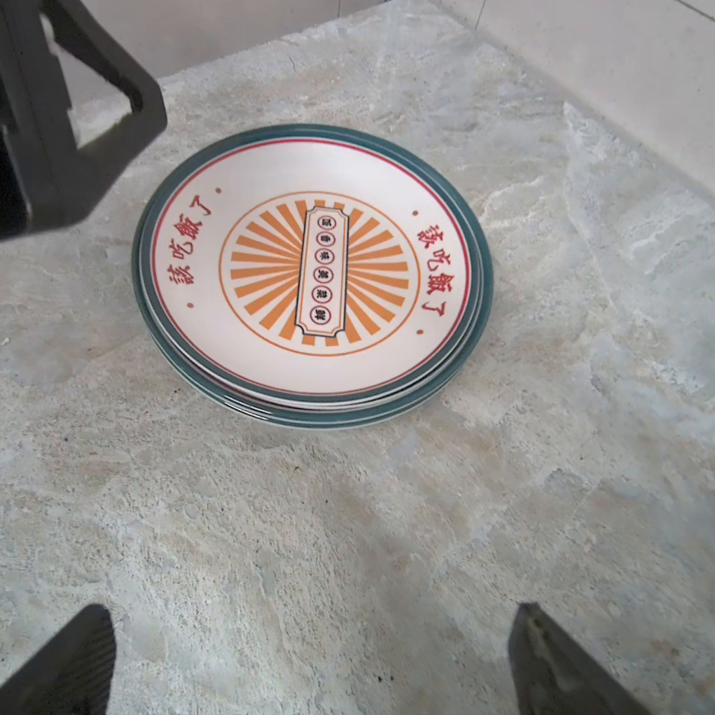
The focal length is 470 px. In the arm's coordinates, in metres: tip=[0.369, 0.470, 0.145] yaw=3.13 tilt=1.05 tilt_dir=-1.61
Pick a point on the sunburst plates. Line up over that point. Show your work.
Sunburst plates: at (312, 267)
Going straight down, the gripper lands at: (277, 667)
Offset right in the picture ≈ 0.015 m
Offset up in the picture ≈ 0.171 m
Picture right, in the arm's axes = (cos(yaw), sin(yaw)) = (cos(3.13), sin(3.13)) = (-1.000, 0.012)
Picture up, in the arm's axes = (-sin(yaw), cos(yaw)) = (-0.012, -1.000)
Move = offset right × picture right + offset up × picture up = 0.015 × (-1.000, 0.012) + 0.171 × (-0.012, -1.000) = (-0.017, -0.171) m
New position = tip + move = (0.369, 0.470) + (-0.017, -0.171) = (0.352, 0.299) m
Length of the move = √((-0.017)² + (-0.171)²) = 0.172 m
Lined up before moving (within 0.02 m)? 0.172 ≥ 0.02, so no
